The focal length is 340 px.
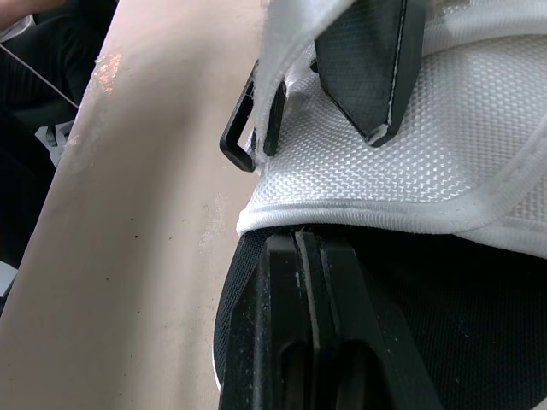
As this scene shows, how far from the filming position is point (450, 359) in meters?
0.080

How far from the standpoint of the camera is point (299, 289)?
0.063 meters

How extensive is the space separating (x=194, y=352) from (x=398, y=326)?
78mm

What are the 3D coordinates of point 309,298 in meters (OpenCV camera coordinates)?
(0.007, 0.017, 0.061)

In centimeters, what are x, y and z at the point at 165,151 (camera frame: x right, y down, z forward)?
(-5.9, -2.9, 18.1)

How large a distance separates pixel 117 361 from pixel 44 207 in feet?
0.363

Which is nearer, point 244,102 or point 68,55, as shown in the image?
point 244,102

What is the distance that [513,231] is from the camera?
0.075 m

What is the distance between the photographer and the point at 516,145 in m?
0.078

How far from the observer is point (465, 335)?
81mm

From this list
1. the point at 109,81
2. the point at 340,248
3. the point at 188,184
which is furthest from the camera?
the point at 109,81

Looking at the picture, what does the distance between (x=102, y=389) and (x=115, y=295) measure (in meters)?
0.035

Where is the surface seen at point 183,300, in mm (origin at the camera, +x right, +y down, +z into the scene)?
(-34, 36, 126)

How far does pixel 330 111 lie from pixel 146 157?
0.120 m

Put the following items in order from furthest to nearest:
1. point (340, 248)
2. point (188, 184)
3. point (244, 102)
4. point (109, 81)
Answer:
point (109, 81) → point (188, 184) → point (244, 102) → point (340, 248)

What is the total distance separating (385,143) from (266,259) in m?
0.043

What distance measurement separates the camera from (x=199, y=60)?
0.229m

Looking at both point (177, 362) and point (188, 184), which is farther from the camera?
point (188, 184)

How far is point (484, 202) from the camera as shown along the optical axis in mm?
74

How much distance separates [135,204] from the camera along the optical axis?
16.4 centimetres

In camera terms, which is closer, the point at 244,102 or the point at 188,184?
the point at 244,102

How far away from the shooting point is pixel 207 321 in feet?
0.390

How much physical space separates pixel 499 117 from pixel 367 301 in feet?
0.191
